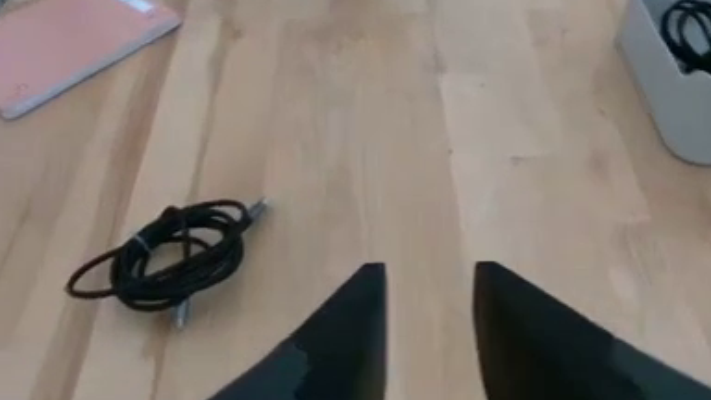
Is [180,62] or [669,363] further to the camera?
[180,62]

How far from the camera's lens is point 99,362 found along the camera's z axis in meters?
0.35

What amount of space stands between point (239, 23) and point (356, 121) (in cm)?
16.6

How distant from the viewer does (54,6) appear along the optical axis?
55.0cm

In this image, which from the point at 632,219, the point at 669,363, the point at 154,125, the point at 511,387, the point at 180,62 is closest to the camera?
the point at 511,387

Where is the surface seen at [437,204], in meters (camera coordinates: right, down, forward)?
(0.058, 0.003, 0.420)

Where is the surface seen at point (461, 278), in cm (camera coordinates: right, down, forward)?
(6.8, 5.0, 38.3)

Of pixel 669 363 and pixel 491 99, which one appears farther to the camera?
pixel 491 99

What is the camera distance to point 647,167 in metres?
0.44

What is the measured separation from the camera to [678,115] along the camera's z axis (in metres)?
0.43

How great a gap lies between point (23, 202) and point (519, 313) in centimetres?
42.4

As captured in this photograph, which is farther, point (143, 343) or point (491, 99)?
point (491, 99)

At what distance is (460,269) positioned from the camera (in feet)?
1.27

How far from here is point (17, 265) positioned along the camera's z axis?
0.39 meters

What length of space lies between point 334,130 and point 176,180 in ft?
0.40

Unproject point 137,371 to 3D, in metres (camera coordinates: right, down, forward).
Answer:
(-0.124, 0.097, 0.346)

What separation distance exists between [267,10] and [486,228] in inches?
11.96

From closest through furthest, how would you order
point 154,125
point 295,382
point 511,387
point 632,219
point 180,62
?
point 295,382, point 511,387, point 632,219, point 154,125, point 180,62

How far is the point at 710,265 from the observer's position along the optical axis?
388mm

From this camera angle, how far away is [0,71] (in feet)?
1.63

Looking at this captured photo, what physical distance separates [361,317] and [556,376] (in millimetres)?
26

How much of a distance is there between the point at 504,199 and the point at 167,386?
0.25 meters

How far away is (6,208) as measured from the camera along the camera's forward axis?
0.42 meters
